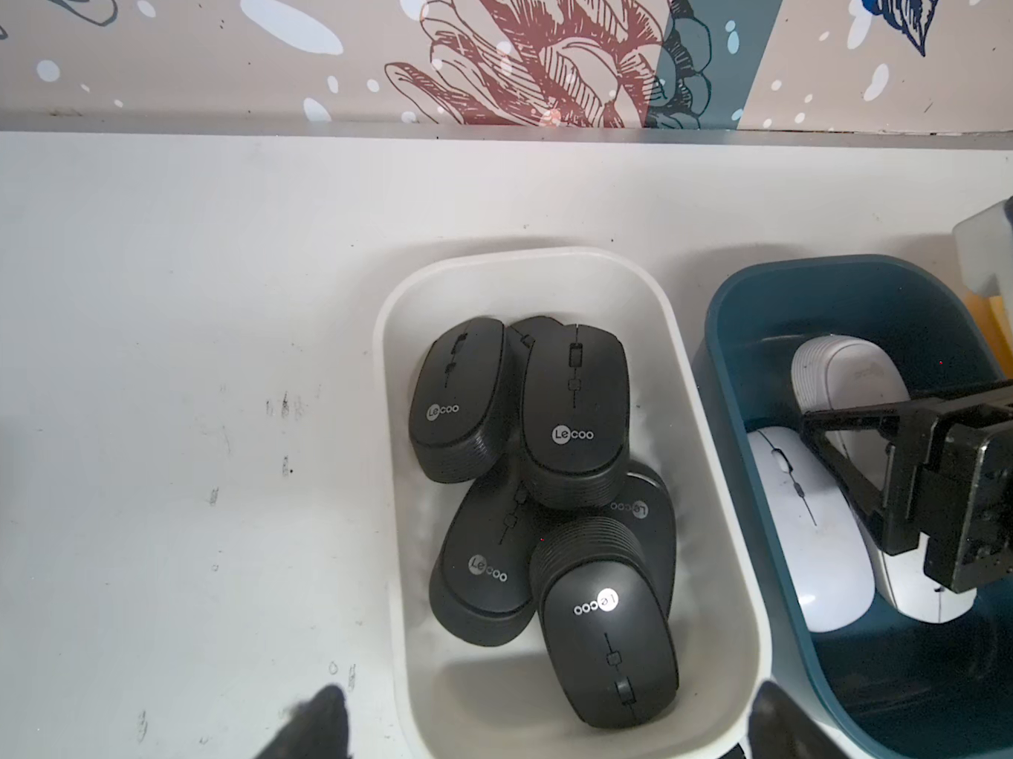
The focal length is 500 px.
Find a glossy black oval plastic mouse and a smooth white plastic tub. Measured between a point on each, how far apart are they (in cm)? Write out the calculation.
Glossy black oval plastic mouse: pixel (468, 384), depth ≈ 27.7 cm
Smooth white plastic tub: pixel (498, 737), depth ≈ 25.0 cm
Gap across the image ≈ 16.8 cm
Depth gap = 27.7 - 25.0 = 2.7 cm
Total distance = √(gap across the image² + depth gap²) = √(16.8² + 2.7²) = 17.0 cm
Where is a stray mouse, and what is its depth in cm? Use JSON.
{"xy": [820, 538], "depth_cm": 27.8}
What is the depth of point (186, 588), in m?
0.27
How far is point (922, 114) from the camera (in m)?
0.47
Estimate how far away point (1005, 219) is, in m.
0.19
